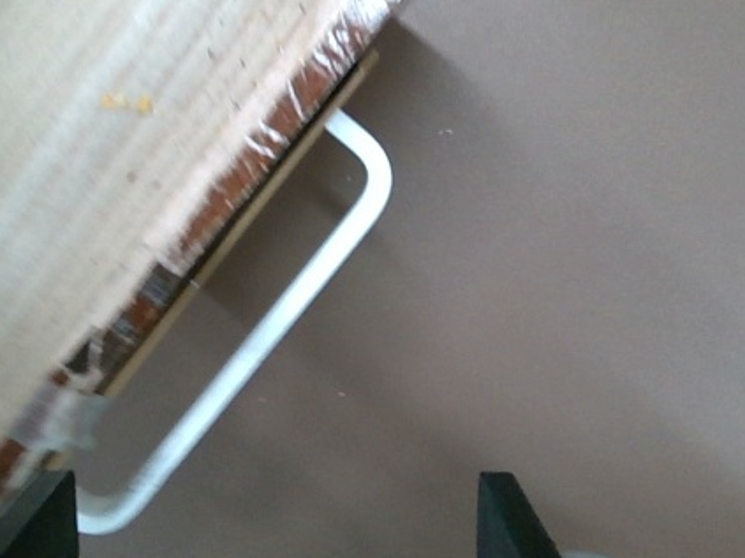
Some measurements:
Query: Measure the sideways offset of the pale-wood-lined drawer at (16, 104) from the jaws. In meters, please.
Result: 0.100 m left or so.
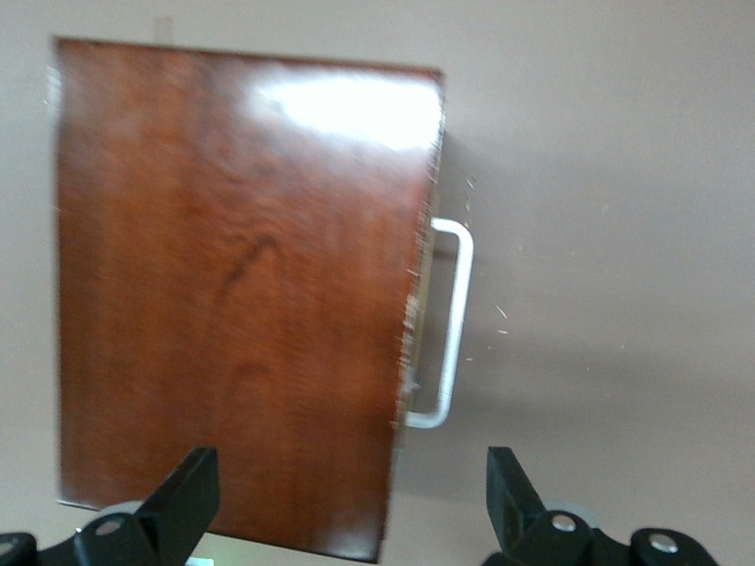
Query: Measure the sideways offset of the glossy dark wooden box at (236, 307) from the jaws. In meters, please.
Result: 0.089 m left or so.
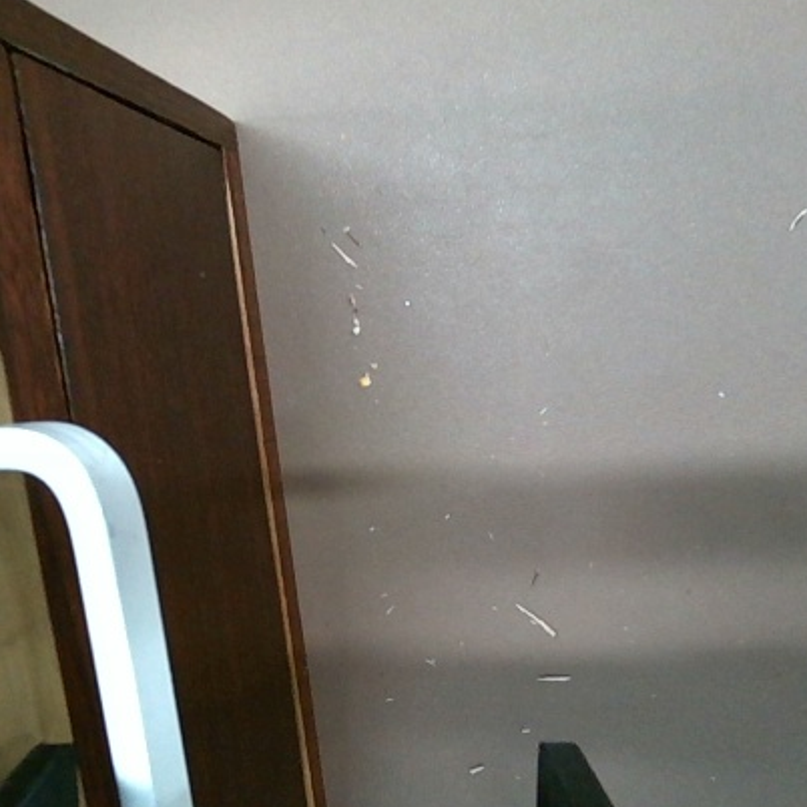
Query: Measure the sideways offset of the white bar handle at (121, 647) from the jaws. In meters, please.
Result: 0.030 m left or so.
